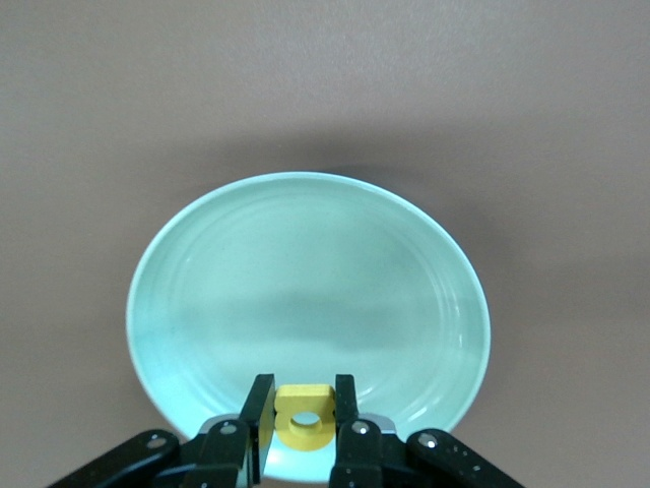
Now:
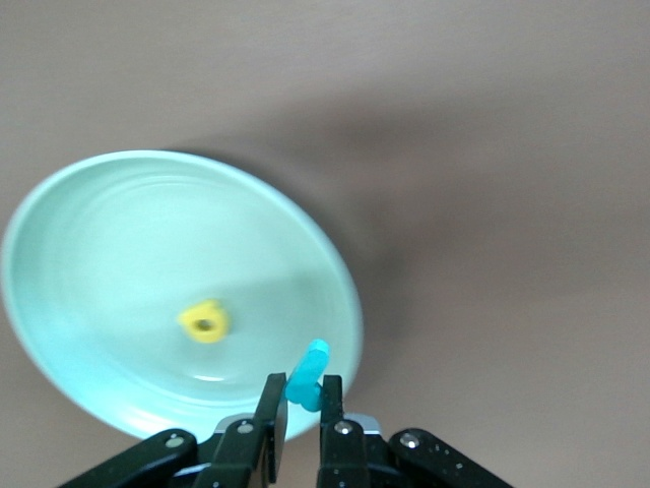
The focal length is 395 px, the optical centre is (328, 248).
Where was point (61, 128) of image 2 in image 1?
[226, 139]
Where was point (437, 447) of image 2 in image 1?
on the gripper
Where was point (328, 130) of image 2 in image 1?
[494, 176]
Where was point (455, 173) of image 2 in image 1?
[600, 229]
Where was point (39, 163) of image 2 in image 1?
[190, 170]
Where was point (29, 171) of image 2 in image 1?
[178, 177]
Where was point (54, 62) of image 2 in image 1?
[240, 76]
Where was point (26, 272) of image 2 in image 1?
[156, 281]
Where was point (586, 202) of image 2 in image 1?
out of view
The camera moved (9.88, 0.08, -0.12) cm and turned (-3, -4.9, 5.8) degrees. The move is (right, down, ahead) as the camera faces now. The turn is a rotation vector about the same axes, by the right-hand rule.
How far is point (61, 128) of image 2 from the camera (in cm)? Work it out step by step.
In image 1: (226, 139)
Lens distortion: small
Without the rotation = (226, 139) rotated by (3, 4.9, -5.8) degrees = (249, 128)
Shift in x = 249 − 61 = 188 px
Pixels from centre = 249 − 328 = -79 px
Depth = (focal length × move right − pixels from centre × move ahead) ÷ shift = (395 × 9.88 − (-79) × (-0.12)) ÷ 188 = (3902.6 − 9.48) ÷ 188 = 3893.12 ÷ 188 = 20.7 cm
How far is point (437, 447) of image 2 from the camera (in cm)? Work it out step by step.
In image 1: it moves with the camera, so can't triangulate
Estimated depth ≈ 10.6 cm
